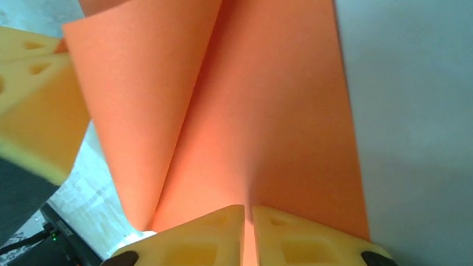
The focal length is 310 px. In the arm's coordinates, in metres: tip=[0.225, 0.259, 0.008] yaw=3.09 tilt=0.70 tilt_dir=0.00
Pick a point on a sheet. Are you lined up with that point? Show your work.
Sheet: pixel (256, 84)
Where the gripper would land, going straight down: (251, 219)
Gap right in the image ≈ 0.003 m
Gap up in the image ≈ 0.046 m
Image right, in the arm's axes = (cos(yaw), sin(yaw)) = (cos(3.09), sin(3.09)) = (-0.999, 0.052)
Image up, in the arm's axes = (-sin(yaw), cos(yaw)) = (-0.052, -0.999)
Move = gap right × image right + gap up × image up = 0.003 × (-0.999, 0.052) + 0.046 × (-0.052, -0.999) = (-0.005, -0.046) m
Target = tip + move = (0.225, 0.259) + (-0.005, -0.046) = (0.220, 0.213) m
Length of the move = √((-0.005)² + (-0.046)²) = 0.046 m
Lined up (within 0.02 m)? 0.046 ≥ 0.02, so no
